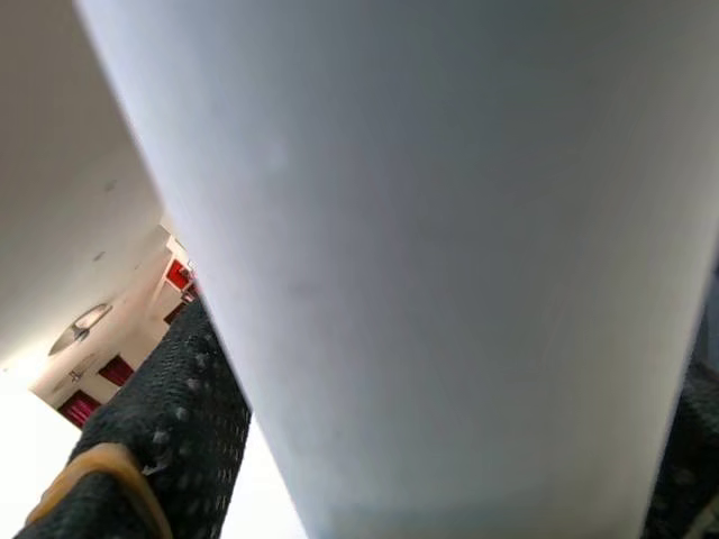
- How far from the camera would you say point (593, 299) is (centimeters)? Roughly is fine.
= 5
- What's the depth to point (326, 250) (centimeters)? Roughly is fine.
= 5
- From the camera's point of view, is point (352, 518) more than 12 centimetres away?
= no
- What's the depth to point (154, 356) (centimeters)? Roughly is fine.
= 6
